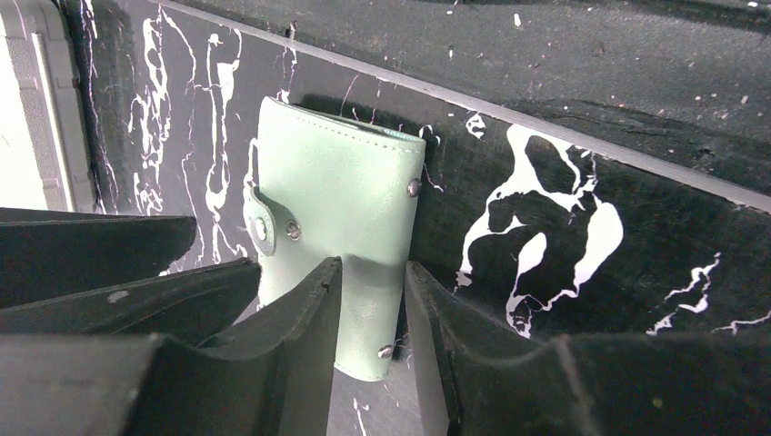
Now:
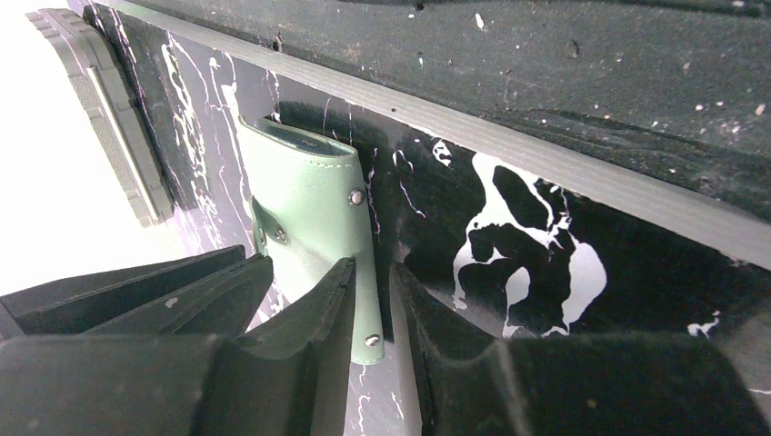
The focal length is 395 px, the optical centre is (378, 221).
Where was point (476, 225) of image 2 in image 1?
[499, 195]
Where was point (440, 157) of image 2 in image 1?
[473, 130]
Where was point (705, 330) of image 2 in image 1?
[706, 272]
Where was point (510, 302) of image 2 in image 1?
[521, 271]
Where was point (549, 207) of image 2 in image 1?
[578, 171]
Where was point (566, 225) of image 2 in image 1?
[592, 187]
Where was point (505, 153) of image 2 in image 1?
[538, 127]
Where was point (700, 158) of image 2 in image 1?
[700, 135]
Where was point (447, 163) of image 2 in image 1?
[480, 135]
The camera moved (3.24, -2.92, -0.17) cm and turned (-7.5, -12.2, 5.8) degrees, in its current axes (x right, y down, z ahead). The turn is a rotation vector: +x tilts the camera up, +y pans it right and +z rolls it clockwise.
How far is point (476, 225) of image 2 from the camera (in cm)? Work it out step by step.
Same point in image 1: (499, 195)
Lens distortion: small
With the camera's turn undone = (499, 195) rotated by (7.5, 12.2, -5.8) degrees = (596, 119)
Disparity in x = 596 − 476 = 120 px
Pixels from centre = 596 − 378 = 218 px
Depth = (focal length × move right − pixels from centre × move ahead) / disparity = (395 × 3.24 − 218 × (-0.17)) / 120 = (1279.8 − (-37.06)) / 120 = 1316.86 / 120 = 11.0 cm
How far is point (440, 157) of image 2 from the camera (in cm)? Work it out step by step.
Same point in image 1: (473, 130)
Lens distortion: small
With the camera's turn undone = (473, 130) rotated by (7.5, 12.2, -5.8) degrees = (561, 49)
Disparity in x = 561 − 440 = 121 px
Pixels from centre = 561 − 378 = 183 px
Depth = (focal length × move right − pixels from centre × move ahead) / disparity = (395 × 3.24 − 183 × (-0.17)) / 121 = (1279.8 − (-31.11)) / 121 = 1310.91 / 121 = 10.8 cm
